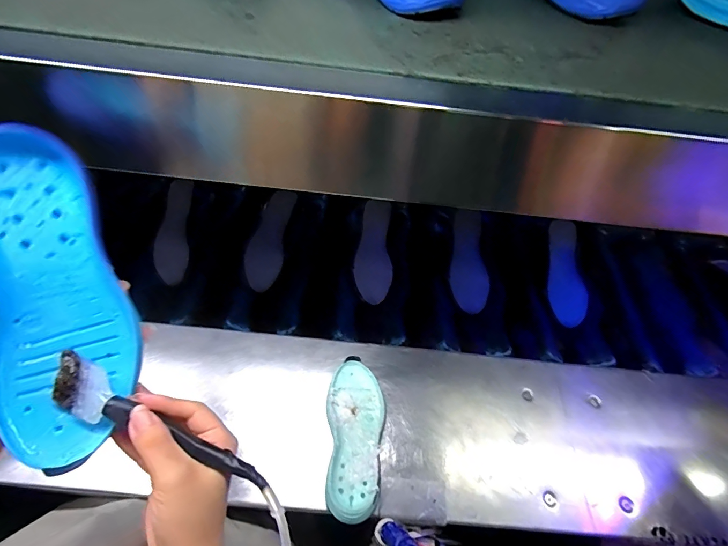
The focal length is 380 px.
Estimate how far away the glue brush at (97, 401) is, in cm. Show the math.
Edges: (57, 374), (284, 513)
Actual size across the view ≈ 19.2 cm
Size in pixels = √((284 − 57)² + (513 − 374)²) = 266 px
Depth = focal length × actual size / size in pixels = 380 × 19.2 / 266 = 27.4 cm
